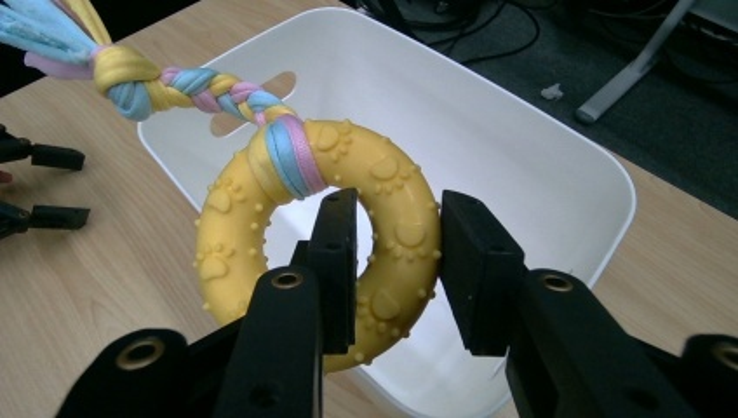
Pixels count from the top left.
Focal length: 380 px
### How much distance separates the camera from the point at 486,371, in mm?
about 285 mm

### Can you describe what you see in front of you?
My gripper is holding a yellow ring-shaped toy with raised paw prints and a pastel braided rope tied to it. Behind it is an empty-looking white plastic bin on a wooden table. Cables and a grey metal leg are visible on the dark carpet beyond.

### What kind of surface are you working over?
A light wood-look tabletop.

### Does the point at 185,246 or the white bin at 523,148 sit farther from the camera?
the point at 185,246

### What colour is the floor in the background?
Dark grey.

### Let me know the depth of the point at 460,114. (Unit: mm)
about 269 mm

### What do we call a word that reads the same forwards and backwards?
It is called a palindrome.

